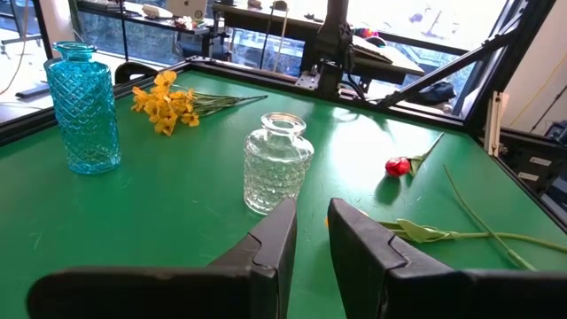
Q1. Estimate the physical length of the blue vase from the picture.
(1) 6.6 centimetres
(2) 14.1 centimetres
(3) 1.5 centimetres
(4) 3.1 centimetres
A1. 2

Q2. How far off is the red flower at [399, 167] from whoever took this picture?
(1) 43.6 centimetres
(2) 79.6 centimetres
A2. 1

